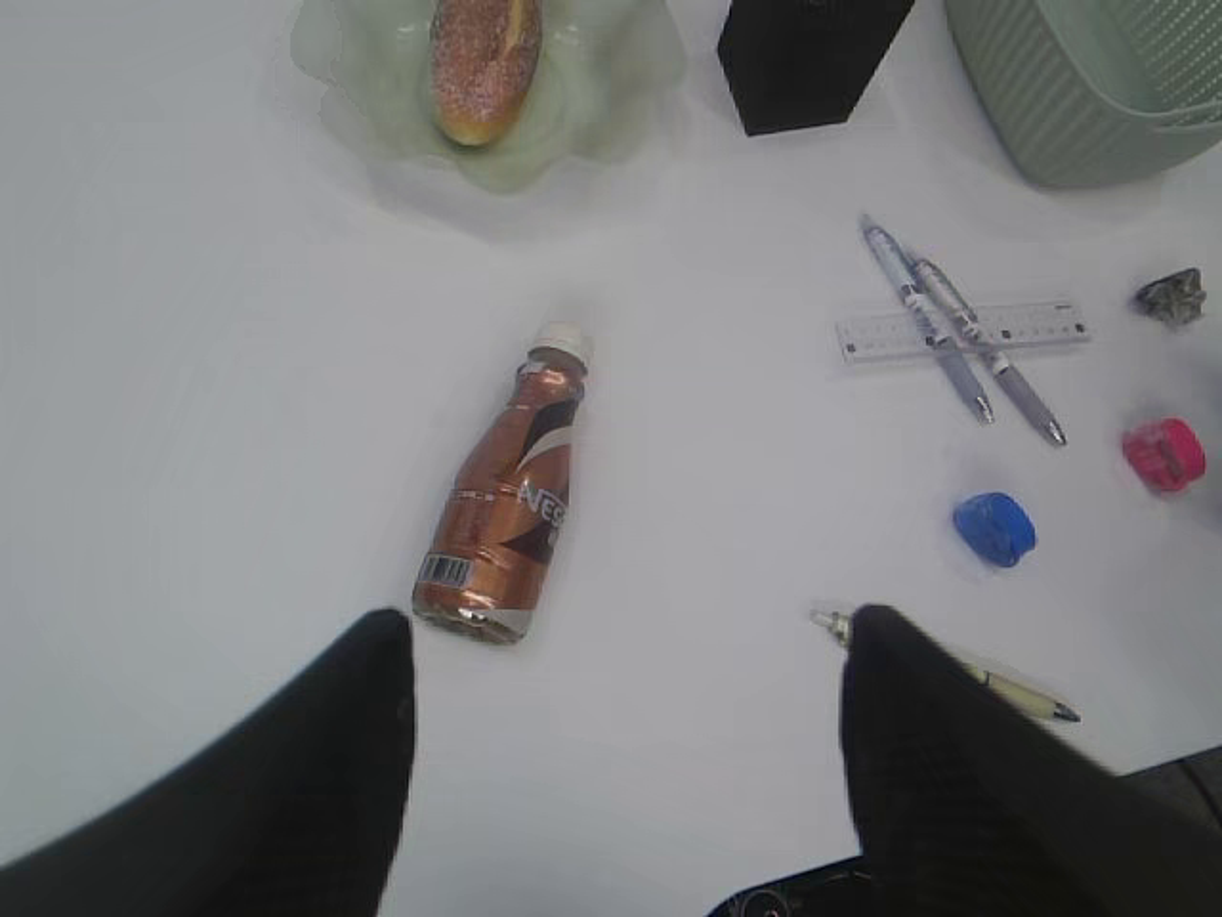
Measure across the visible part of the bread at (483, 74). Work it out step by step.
Actual size ≈ 5.9 cm
Endpoints: (430, 74), (533, 74)
Size in pixels = 533 − 430 = 103 px
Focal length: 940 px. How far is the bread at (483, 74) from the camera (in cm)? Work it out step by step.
Depth = focal length × actual size ÷ size in pixels = 940 × 5.9 ÷ 103 = 53.8 cm
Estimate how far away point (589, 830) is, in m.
0.447
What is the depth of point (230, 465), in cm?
48.3
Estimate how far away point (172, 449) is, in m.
0.482
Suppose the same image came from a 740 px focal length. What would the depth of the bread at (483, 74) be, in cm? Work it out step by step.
Depth = focal length × actual size ÷ size in pixels = 740 × 5.9 ÷ 103 = 42.4 cm
